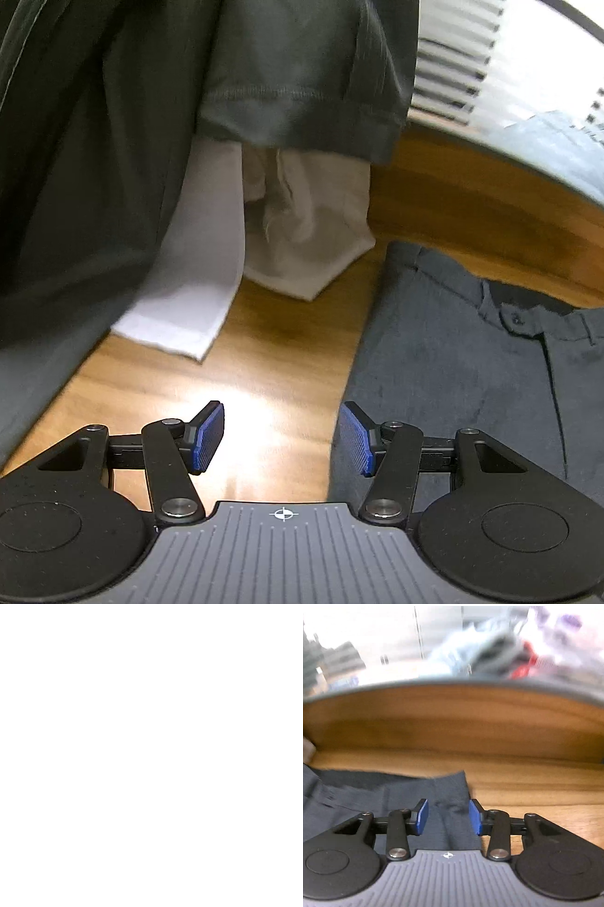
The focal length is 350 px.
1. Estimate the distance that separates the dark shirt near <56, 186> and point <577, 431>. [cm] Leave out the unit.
50.6
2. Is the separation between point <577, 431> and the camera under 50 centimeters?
yes
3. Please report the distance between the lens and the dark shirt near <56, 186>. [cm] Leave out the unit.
21.0
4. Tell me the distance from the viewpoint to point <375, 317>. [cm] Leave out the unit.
29.0
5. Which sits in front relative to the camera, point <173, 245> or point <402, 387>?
point <402, 387>
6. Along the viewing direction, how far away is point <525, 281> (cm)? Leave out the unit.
38.1
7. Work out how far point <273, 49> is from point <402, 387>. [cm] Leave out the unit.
24.4
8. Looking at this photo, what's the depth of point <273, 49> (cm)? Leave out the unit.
15.2
